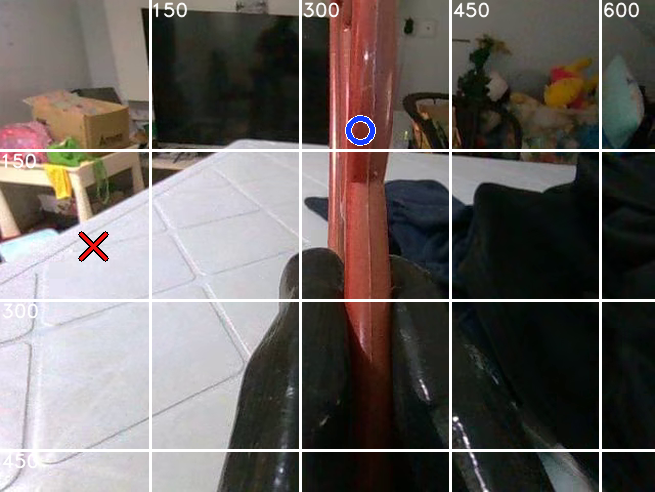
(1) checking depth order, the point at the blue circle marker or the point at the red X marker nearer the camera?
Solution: the point at the blue circle marker
